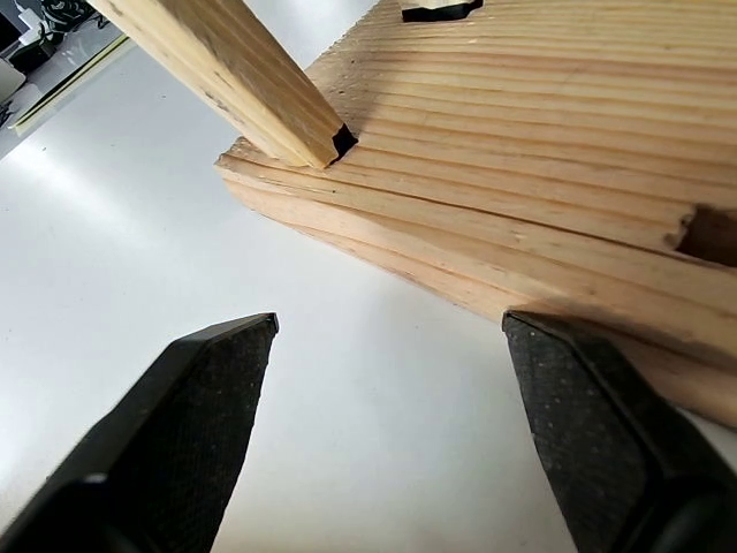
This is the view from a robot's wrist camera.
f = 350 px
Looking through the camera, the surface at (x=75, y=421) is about 14.7 cm away.
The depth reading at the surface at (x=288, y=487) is 10.2 cm.
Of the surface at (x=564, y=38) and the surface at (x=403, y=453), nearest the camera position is the surface at (x=403, y=453).
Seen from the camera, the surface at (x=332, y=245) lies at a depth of 15.1 cm.
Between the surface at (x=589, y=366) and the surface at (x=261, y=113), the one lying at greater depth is the surface at (x=261, y=113).
